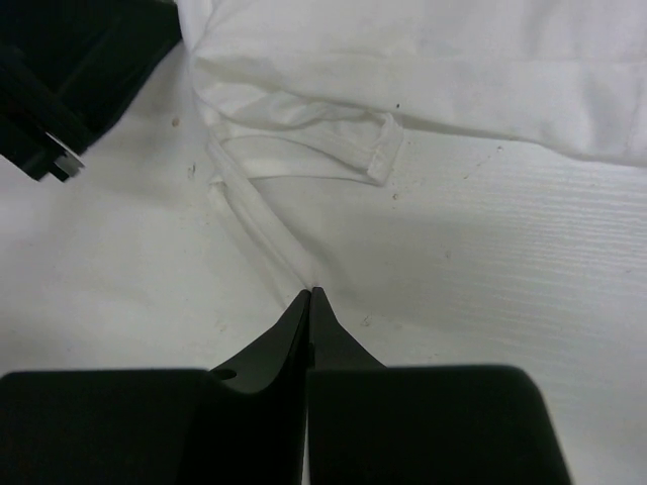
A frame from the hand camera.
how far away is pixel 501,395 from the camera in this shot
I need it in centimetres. ~3.2 cm
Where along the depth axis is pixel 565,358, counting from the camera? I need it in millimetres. ~162 mm
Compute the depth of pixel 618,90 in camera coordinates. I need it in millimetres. ~140 mm
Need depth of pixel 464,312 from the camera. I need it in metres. ~0.173 m
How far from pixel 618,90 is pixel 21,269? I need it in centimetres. ~35.9 cm
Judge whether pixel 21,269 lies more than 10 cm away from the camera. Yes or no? yes
